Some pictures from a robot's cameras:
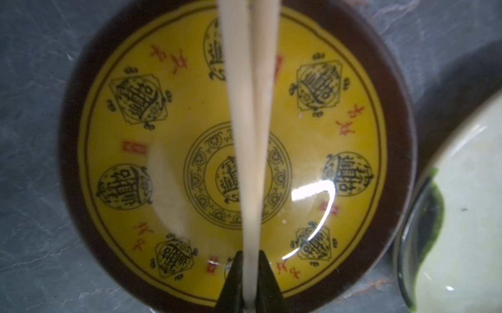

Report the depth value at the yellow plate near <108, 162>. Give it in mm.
79 mm

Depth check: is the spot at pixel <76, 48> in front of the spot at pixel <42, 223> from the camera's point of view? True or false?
true

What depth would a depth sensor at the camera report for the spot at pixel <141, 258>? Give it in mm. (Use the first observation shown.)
90 mm

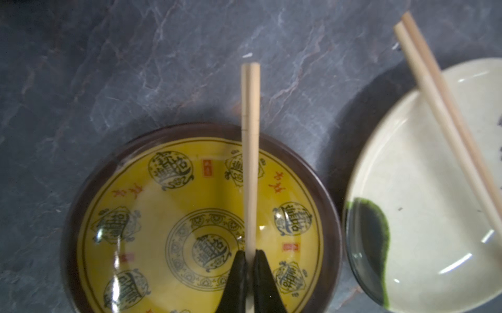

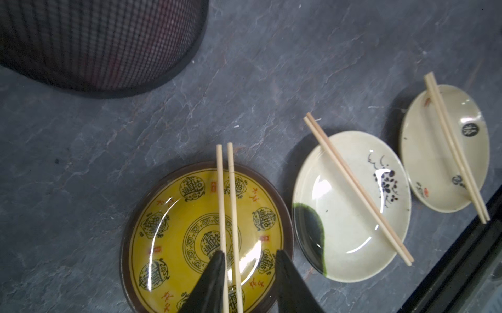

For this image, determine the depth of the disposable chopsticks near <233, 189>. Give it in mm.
157 mm

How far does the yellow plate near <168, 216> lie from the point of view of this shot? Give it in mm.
158 mm

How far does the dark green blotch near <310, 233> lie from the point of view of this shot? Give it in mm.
186 mm

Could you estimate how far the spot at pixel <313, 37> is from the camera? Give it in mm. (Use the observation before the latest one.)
96 mm

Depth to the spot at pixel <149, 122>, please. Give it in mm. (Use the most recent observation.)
161 mm

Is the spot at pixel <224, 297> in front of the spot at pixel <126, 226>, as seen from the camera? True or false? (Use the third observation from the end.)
true

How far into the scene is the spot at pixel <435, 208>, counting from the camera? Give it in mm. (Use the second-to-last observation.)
118 mm

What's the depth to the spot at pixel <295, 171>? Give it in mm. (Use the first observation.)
89 mm

